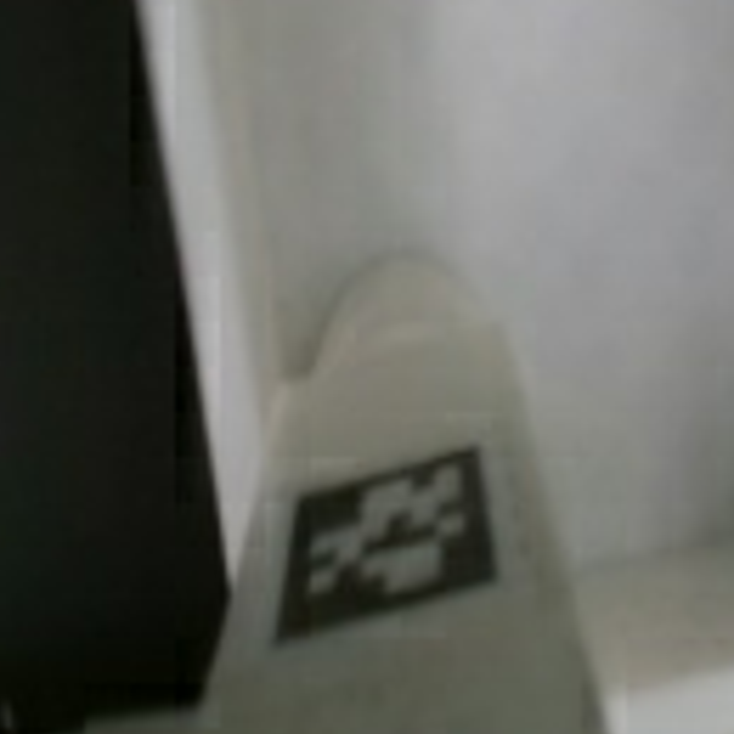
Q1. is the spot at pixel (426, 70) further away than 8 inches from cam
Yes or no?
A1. no

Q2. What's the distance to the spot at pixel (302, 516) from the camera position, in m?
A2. 0.094

